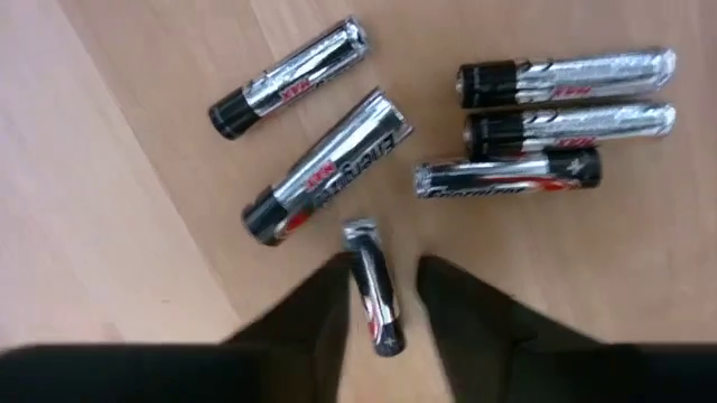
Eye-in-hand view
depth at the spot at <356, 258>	9.7 centimeters.
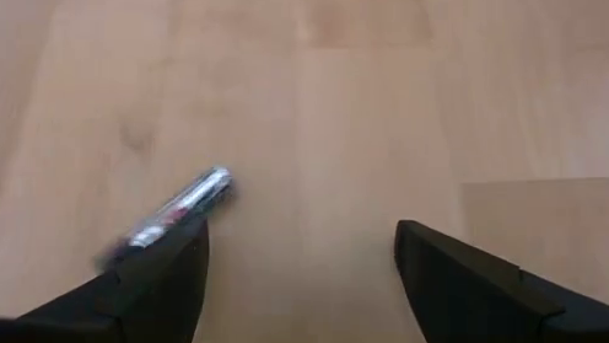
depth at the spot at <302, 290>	10.4 centimeters.
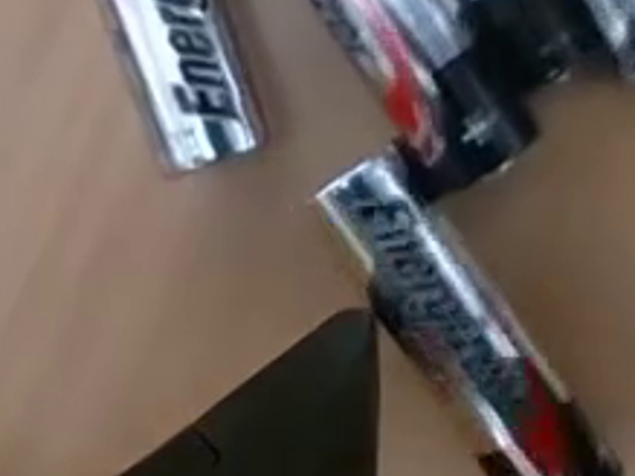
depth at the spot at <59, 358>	12.1 centimeters.
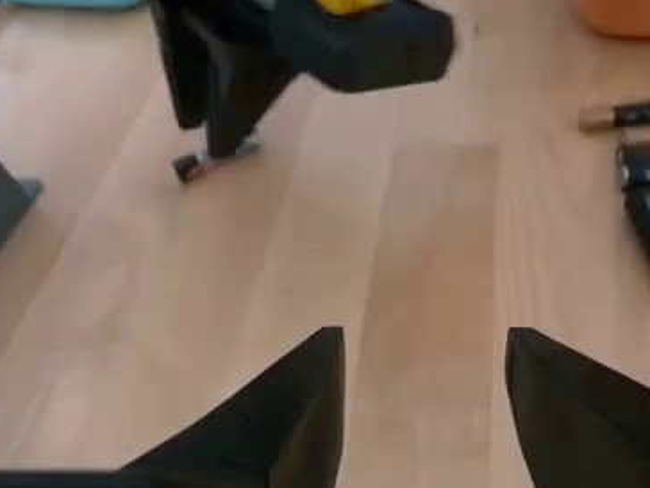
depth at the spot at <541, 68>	28.8 centimeters.
